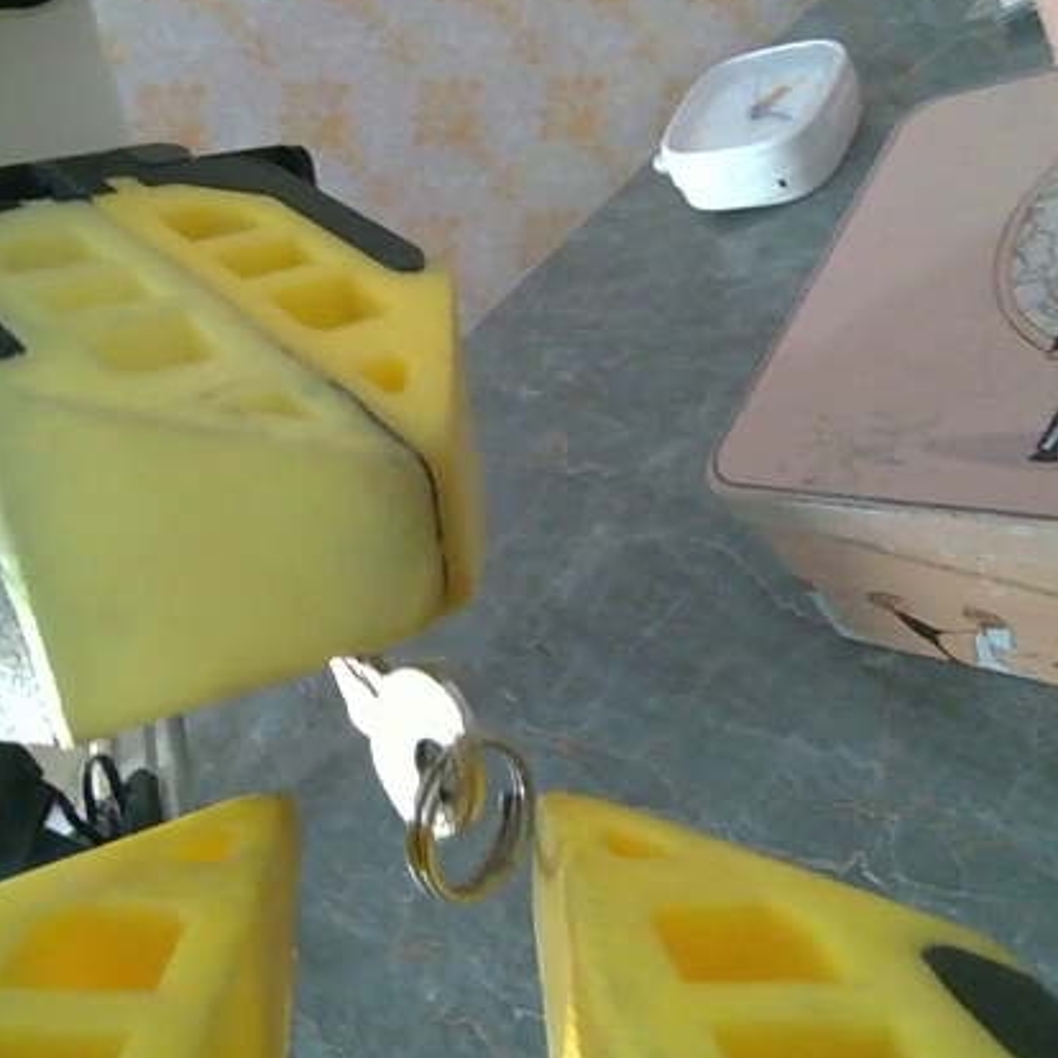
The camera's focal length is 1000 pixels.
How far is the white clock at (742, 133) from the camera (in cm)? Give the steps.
Real span ≈ 10.4 cm
Edges: (657, 155), (860, 104)
Span in pixels = √((860 − 657)² + (155 − 104)²) = 209 px
Distance = focal length × real span / span in pixels = 1000 × 10.4 / 209 = 49.8 cm
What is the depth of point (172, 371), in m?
0.082
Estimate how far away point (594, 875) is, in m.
0.074
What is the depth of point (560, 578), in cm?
45.3
